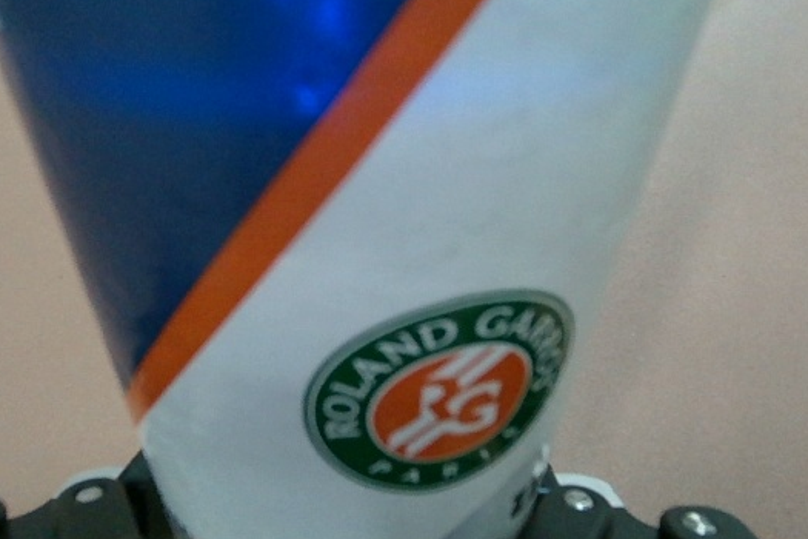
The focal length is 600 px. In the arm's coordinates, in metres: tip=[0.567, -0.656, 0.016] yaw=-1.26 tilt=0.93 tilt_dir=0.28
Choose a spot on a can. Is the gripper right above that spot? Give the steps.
Can: pixel (343, 100)
Spot straight below the gripper: (351, 481)
Error right in the picture ≈ 0.002 m
Error up in the picture ≈ -0.029 m (measured parallel to the ground, though from here the point appears above the landing spot)
Picture right, in the arm's axes = (cos(yaw), sin(yaw)) = (cos(-1.26), sin(-1.26)) = (0.306, -0.952)
Picture up, in the arm's axes = (-sin(yaw), cos(yaw)) = (0.952, 0.306)
Move = error right × picture right + error up × picture up = 0.002 × (0.306, -0.952) + (-0.029) × (0.952, 0.306) = (-0.027, -0.011) m
New position = tip + move = (0.567, -0.656) + (-0.027, -0.011) = (0.540, -0.667) m
Distance to move = √((-0.027)² + (-0.011)²) = 0.029 m
Lined up (within 0.02 m)? 0.029 ≥ 0.02, so no
